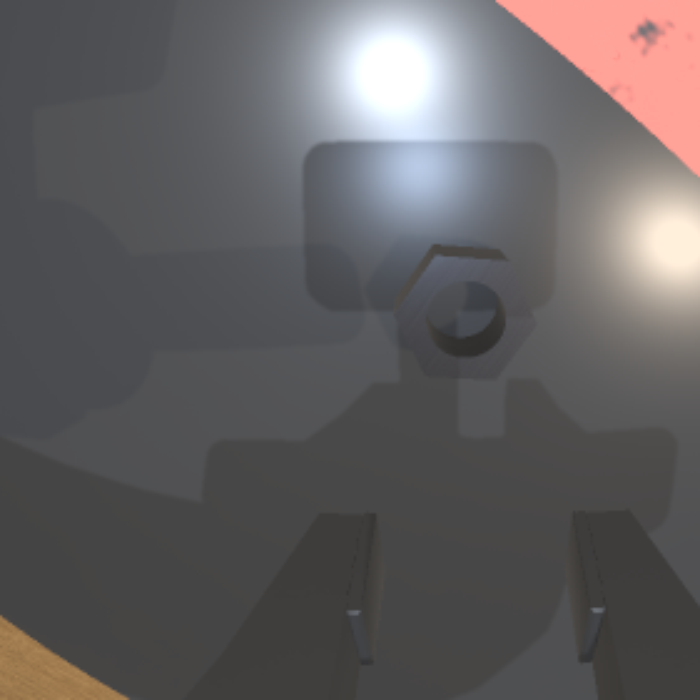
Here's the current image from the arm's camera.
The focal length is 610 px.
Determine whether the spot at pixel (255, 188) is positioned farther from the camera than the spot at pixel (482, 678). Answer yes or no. No.
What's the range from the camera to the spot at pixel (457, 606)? Roughly 0.206m.
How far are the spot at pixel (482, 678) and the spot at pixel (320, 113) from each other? I get 0.213m.
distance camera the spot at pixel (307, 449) About 0.189m from the camera.
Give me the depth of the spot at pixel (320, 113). Estimated at 0.156m.
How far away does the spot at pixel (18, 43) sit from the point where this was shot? The camera is 0.156m from the spot at pixel (18, 43).
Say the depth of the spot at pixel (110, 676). Looks like 0.240m.
